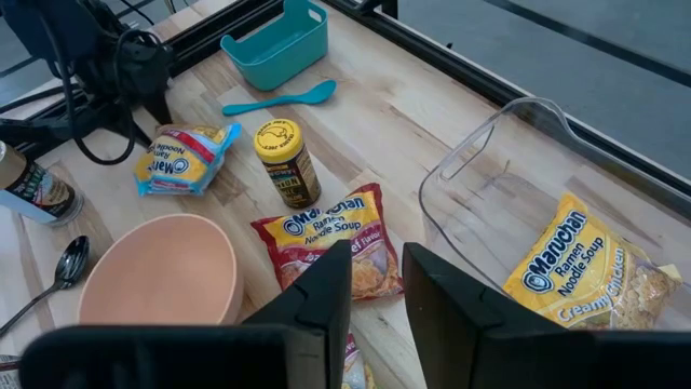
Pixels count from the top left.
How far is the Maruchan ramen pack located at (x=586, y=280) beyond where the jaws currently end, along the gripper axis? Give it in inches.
5.8 inches

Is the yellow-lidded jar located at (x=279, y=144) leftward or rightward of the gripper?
Left

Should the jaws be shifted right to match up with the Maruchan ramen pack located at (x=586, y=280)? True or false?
True

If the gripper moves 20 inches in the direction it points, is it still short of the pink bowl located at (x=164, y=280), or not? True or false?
False

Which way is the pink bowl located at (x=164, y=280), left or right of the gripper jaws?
Left

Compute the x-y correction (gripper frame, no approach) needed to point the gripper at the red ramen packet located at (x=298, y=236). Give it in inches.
2.3 inches to the left, 4.1 inches down

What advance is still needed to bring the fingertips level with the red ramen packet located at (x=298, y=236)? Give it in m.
0.219 meters

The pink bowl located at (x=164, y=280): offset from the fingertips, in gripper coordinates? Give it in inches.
8.1 inches to the left, 6.3 inches down, 8.8 inches forward

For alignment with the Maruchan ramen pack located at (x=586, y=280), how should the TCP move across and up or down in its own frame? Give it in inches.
7.4 inches to the right, 4.3 inches down

